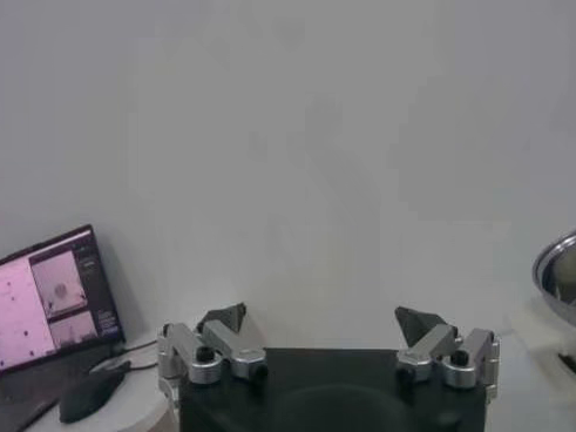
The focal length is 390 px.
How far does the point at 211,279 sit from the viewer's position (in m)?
0.799

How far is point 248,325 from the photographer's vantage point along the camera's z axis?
2.576 ft

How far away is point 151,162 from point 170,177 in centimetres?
5.2

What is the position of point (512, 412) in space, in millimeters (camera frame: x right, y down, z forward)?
(304, 266, 503)

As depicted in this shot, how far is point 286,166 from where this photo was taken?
730mm

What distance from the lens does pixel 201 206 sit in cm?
78.6

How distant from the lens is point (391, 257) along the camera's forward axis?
701 mm

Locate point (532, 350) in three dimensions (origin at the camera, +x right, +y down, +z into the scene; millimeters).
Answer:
(211, 116, 321)

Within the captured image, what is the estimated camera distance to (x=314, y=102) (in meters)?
0.701

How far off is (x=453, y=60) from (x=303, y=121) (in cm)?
27.2

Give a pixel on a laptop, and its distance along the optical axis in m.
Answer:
[41, 299], 0.867 m

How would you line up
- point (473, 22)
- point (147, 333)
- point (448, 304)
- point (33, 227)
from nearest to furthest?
point (473, 22) < point (448, 304) < point (147, 333) < point (33, 227)

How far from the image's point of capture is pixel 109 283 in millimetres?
829

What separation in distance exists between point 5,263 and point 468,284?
3.231 ft

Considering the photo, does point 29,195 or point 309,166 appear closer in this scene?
point 309,166

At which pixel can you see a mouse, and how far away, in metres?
(92, 393), 0.541 metres

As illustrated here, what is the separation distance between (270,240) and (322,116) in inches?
9.89

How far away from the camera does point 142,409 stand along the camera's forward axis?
1.581ft

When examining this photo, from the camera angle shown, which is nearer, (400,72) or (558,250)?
(558,250)
